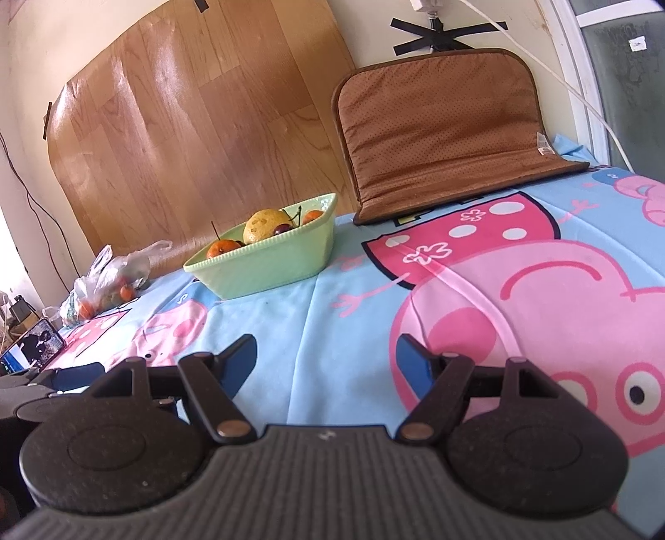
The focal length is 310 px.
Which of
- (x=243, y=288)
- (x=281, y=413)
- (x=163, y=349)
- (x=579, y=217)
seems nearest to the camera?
(x=281, y=413)

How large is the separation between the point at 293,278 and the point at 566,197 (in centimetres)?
31.2

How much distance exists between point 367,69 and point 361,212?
0.245 meters

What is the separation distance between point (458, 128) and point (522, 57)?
0.716 feet

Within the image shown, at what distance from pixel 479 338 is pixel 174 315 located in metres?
0.335

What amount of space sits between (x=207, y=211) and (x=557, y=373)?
0.614m

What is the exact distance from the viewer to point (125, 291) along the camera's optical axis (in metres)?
0.515

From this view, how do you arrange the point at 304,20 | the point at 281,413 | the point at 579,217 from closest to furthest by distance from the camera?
the point at 281,413, the point at 579,217, the point at 304,20

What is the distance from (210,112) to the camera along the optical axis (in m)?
0.487

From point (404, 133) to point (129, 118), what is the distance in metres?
0.551

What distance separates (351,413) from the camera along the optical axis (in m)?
0.146

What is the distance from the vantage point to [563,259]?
0.580 ft

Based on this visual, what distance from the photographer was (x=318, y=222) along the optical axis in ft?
0.935

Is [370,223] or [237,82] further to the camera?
[237,82]

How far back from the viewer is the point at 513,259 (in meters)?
0.205

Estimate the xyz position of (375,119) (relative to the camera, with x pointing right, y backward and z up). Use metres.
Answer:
(0.083, -0.466, 0.242)

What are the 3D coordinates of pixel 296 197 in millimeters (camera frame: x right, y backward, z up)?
(-52, -565, 128)

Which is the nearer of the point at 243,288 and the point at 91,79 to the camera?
the point at 243,288

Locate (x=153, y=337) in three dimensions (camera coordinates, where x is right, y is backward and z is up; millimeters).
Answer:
(-196, -312, -82)

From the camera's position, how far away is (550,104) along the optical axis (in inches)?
16.41

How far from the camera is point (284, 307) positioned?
0.271m

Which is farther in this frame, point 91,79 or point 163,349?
point 91,79

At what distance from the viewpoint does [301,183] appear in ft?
1.813
